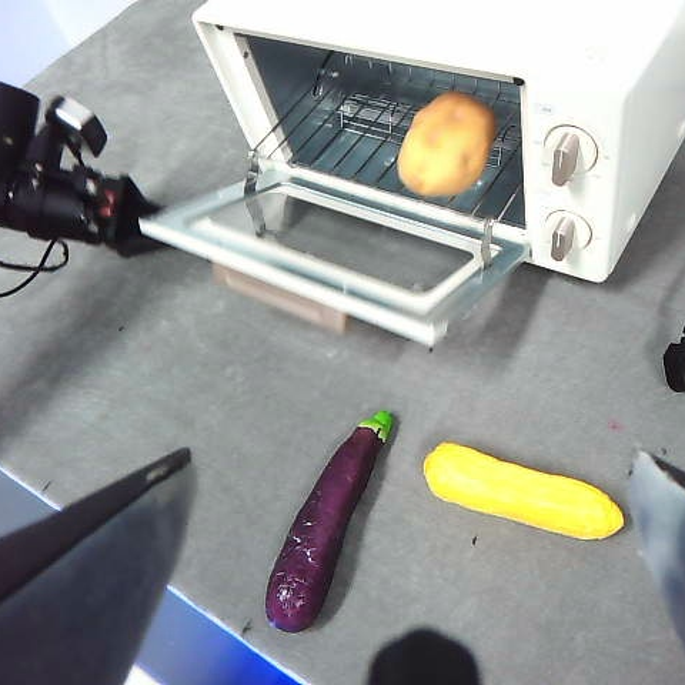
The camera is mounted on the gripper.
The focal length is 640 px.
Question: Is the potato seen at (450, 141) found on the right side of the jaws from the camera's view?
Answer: yes

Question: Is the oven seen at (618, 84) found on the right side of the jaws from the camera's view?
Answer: yes

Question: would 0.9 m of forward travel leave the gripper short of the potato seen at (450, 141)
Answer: no

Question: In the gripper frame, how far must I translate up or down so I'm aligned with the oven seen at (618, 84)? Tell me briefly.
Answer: Move 0.075 m up.

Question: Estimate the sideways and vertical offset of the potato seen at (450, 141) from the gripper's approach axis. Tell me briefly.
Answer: You'd move 0.028 m right and 0.037 m up.

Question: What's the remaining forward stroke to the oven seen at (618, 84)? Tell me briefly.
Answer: Estimated 0.291 m.

